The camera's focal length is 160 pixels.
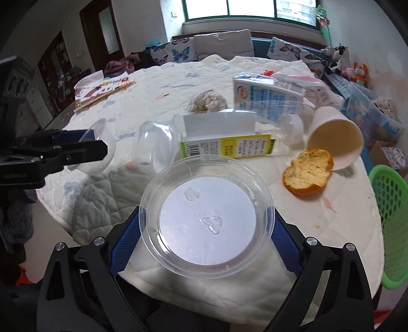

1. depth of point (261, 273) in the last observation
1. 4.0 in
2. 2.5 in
1.
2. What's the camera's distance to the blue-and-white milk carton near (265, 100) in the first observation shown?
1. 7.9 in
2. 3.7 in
1.
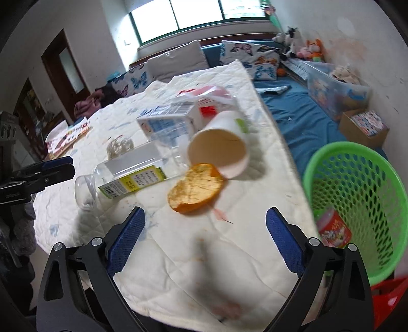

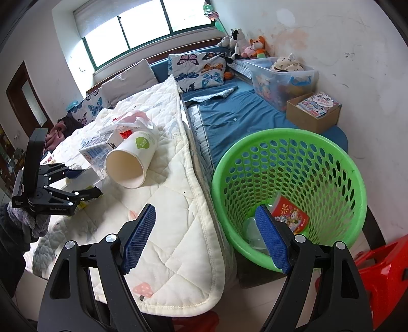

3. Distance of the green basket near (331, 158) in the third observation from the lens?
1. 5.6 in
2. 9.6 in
2.
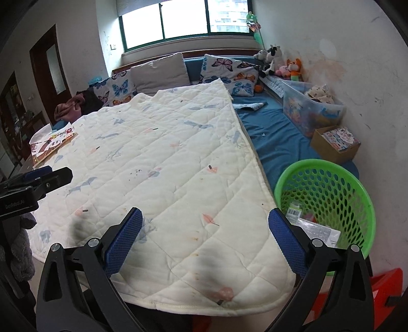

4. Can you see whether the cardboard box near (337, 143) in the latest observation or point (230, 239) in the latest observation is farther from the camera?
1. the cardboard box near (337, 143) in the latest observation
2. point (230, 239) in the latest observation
1.
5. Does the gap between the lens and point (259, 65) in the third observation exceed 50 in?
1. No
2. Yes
1.
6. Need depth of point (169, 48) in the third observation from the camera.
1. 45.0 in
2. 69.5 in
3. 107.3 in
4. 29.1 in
2.
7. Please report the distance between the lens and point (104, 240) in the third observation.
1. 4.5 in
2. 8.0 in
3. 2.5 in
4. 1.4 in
3.
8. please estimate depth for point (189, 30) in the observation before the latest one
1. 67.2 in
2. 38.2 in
1.
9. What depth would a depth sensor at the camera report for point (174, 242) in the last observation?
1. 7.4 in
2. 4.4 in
1.
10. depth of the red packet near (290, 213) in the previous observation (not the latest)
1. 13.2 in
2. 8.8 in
1.
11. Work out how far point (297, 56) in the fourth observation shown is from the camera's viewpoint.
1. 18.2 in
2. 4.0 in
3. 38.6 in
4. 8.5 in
3.
